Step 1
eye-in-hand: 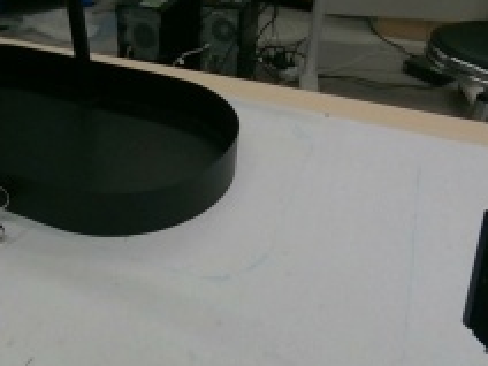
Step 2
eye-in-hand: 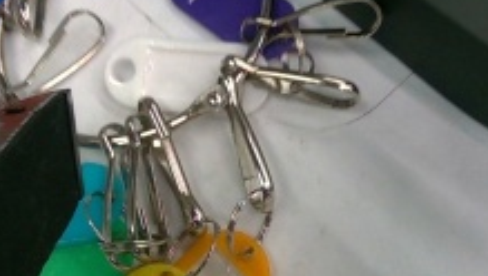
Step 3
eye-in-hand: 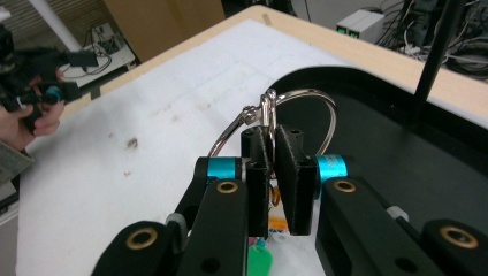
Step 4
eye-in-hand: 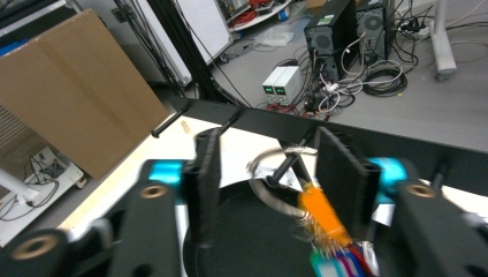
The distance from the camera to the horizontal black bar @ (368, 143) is 12.5 centimetres.
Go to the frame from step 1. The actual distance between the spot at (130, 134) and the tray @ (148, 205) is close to 11.1 centimetres.
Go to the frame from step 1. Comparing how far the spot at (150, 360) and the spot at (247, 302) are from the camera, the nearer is the spot at (150, 360).
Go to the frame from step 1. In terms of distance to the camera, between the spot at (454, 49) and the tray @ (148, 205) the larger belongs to the spot at (454, 49).
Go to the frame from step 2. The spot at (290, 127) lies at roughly 13.9 centimetres from the camera.
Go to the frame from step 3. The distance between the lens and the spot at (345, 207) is 6.0 centimetres.
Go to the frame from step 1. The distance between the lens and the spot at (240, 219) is 29.2 centimetres.
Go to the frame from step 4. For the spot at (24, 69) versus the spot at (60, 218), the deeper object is the spot at (60, 218).
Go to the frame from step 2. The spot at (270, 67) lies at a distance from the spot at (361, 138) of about 3.3 centimetres.
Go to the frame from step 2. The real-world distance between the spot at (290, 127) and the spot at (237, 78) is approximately 2.1 centimetres.
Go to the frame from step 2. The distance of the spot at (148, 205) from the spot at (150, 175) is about 0.8 centimetres.
